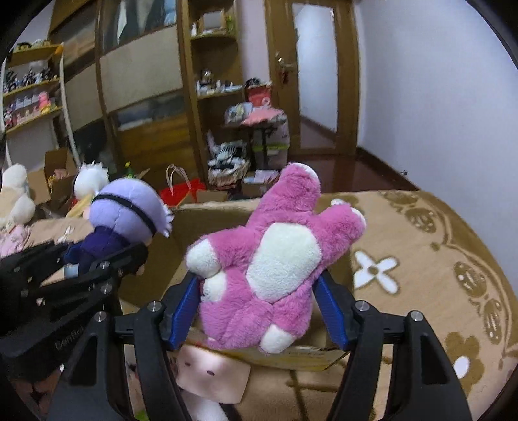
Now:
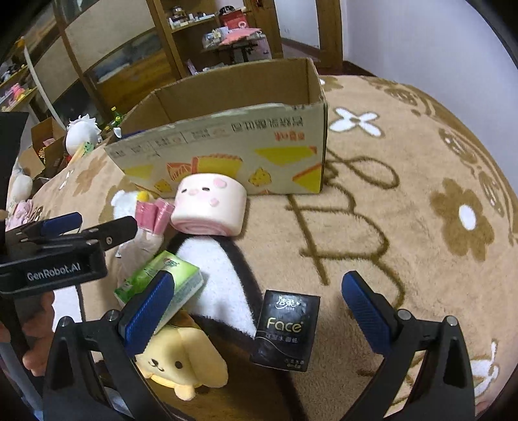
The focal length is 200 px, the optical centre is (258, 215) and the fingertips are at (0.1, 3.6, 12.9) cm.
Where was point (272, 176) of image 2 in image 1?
[278, 363]
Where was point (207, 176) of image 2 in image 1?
[212, 357]
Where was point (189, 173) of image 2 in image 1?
[193, 342]
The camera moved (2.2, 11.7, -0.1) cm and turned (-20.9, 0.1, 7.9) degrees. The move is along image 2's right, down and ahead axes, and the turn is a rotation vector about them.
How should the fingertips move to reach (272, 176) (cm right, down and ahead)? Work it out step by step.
In image 1: (278, 363)
Lens distortion: too large to triangulate
Depth by eye ~ 19.9 cm
Right of the camera = (x - centre x) * depth / focal length = (272 - 258) * 19.9 / 200 = 1.4 cm
Down from the camera = (y - centre y) * depth / focal length = (176 - 215) * 19.9 / 200 = -3.9 cm
From the fingertips = (right, down, depth) - fingertips = (1.4, -3.9, 19.9) - (0.1, 3.6, 12.9) = (1.3, -7.5, 7.0) cm
Is that point where the fingertips would close? no
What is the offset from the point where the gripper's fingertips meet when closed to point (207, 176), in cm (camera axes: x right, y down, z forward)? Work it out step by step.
In image 1: (212, 357)
Lens distortion: too large to triangulate
Depth by eye ~ 19.3 cm
Right of the camera ~ -5.2 cm
Down from the camera ~ -3.9 cm
From the fingertips = (right, down, depth) - fingertips = (-5.2, -3.9, 19.3) - (0.1, 3.6, 12.9) = (-5.3, -7.5, 6.4) cm
Is that point where the fingertips would close? no
